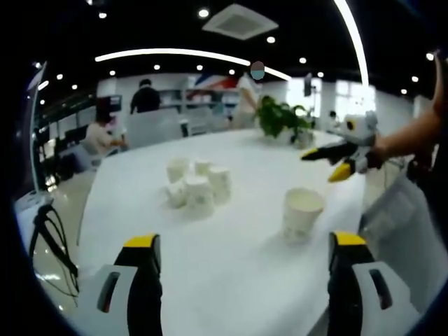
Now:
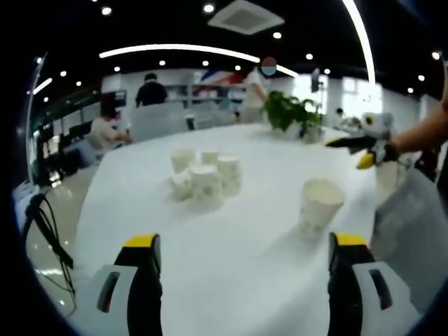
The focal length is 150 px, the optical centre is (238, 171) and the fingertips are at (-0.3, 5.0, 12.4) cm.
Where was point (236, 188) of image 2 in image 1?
[226, 196]
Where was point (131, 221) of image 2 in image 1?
[130, 227]
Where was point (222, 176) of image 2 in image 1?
[213, 186]
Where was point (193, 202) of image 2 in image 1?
[187, 210]
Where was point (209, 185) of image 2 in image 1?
[201, 195]
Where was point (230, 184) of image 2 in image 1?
[221, 193]
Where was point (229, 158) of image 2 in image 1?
[220, 169]
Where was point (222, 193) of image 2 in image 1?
[214, 202]
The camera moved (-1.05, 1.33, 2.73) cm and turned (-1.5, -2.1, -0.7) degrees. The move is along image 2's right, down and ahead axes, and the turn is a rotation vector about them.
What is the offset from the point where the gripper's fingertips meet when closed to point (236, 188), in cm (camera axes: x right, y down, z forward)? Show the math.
In image 1: (226, 196)
Lens distortion: small
Without the rotation = (226, 196) rotated by (1.5, 2.1, 0.7) degrees = (231, 192)
Disparity in x = 231 - 236 = -5 px, too small to triangulate
Depth ≈ 34.1 cm
Right of the camera = (x - centre x) * depth / focal length = (236 - 238) * 34.1 / 150 = -0.5 cm
Down from the camera = (y - centre y) * depth / focal length = (188 - 171) * 34.1 / 150 = 3.9 cm
From the fingertips = (right, down, depth) - fingertips = (-0.5, 3.9, 34.1) - (-0.3, 5.0, 12.4) = (-0.2, -1.1, 21.7) cm
Would closing now pinch that exact spot? no
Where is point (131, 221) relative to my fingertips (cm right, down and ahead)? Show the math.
In image 1: (130, 227)
Lens distortion: too large to triangulate
Depth ≈ 24.0 cm
Right of the camera ≈ -22.1 cm
Down from the camera ≈ 10.4 cm
From the fingertips = (right, down, depth) - fingertips = (-22.1, 10.4, 24.0) - (-0.3, 5.0, 12.4) = (-21.8, 5.4, 11.6) cm
Would closing now pinch that exact spot? no
